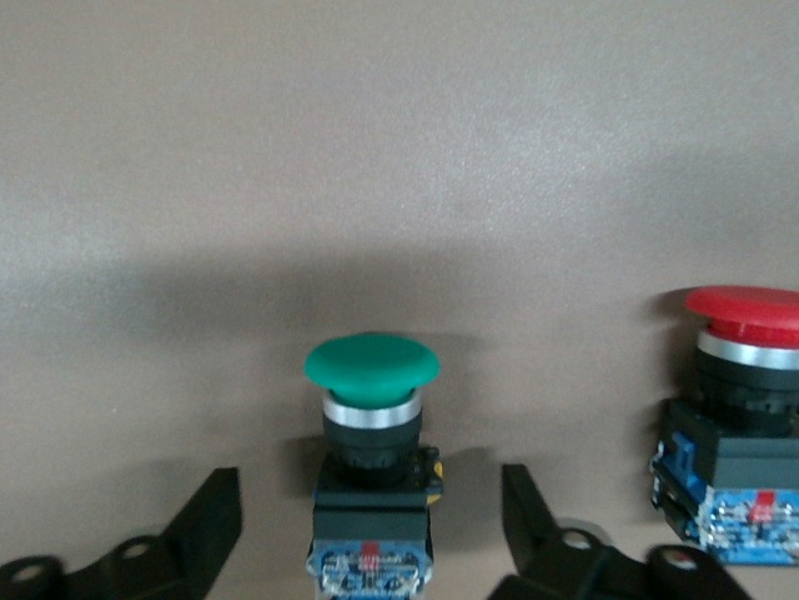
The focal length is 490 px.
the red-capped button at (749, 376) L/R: Right
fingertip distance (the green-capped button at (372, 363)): 53 millimetres
